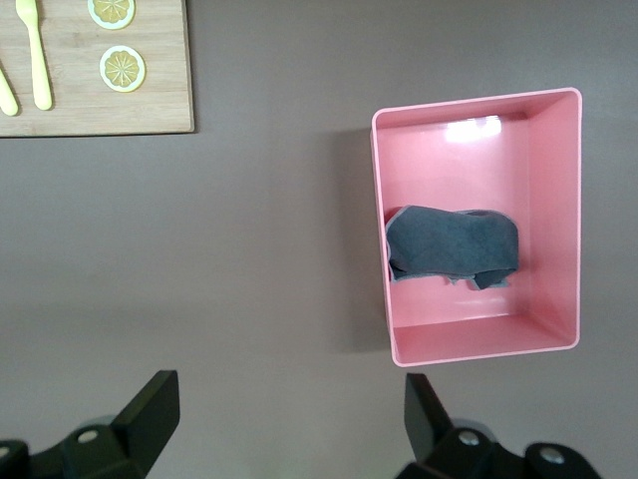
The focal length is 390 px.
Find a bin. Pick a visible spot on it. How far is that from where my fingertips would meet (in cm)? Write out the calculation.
Where the fingertips would meet: pixel (296, 381), depth ≈ 16.4 cm
Bin: pixel (559, 130), depth ≈ 47.5 cm
Ahead = object depth - fingertip depth = 47.5 - 16.4 = 31.1 cm
Right of the fingertips ≈ 30.7 cm
Down from the fingertips ≈ -19.7 cm
Total distance = √(ahead² + right² + down²) = √(31.1² + 30.7² + (-19.7)²) = 47.9 cm
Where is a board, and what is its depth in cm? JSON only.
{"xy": [99, 109], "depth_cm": 52.9}
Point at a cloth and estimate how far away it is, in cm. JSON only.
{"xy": [451, 244], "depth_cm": 52.7}
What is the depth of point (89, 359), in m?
0.608
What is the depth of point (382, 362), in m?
0.606
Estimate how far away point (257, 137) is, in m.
0.544
